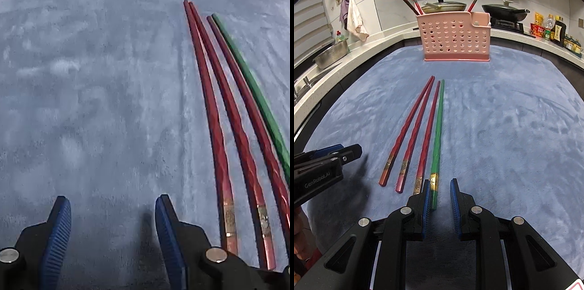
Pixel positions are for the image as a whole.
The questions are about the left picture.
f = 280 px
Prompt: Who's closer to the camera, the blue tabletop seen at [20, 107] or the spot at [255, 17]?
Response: the blue tabletop seen at [20, 107]

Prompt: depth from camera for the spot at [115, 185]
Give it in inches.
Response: approx. 5.9in

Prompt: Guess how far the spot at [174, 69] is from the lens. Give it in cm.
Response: approx. 20.1cm

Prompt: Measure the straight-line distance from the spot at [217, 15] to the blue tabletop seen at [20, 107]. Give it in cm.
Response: approx. 20.7cm

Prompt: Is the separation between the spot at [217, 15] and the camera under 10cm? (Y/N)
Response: N

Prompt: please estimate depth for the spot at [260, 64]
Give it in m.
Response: approx. 0.228m

